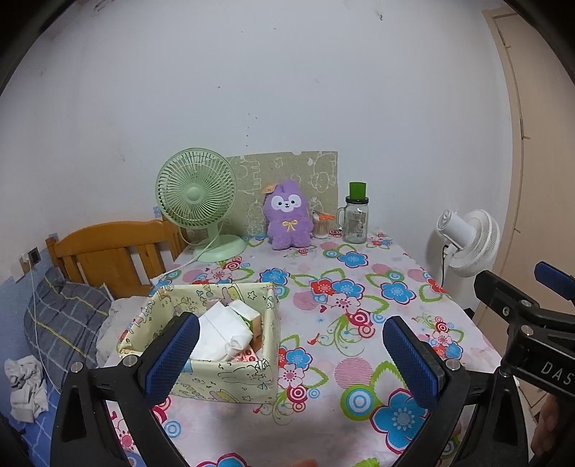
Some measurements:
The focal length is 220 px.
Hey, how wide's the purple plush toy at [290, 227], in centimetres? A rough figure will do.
About 12 cm across.

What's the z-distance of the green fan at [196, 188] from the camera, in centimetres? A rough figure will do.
It's roughly 48 cm from the lens.

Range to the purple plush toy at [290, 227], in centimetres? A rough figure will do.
That's 65 cm.

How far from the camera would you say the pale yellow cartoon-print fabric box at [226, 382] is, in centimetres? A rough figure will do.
I'd say 21 cm.

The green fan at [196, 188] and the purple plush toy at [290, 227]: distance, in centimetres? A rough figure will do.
Somewhere around 29 cm.

